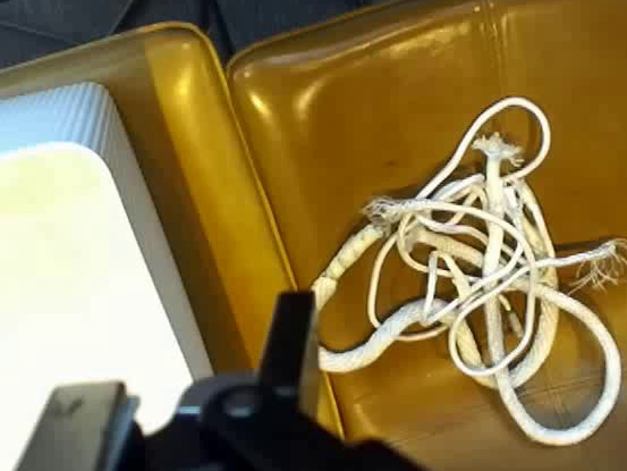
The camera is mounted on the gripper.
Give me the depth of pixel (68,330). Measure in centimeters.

73.4 cm

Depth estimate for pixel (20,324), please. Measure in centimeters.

72.8 cm

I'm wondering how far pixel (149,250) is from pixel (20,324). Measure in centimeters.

20.3 cm

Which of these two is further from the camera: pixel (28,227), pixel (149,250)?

Pixel (28,227)

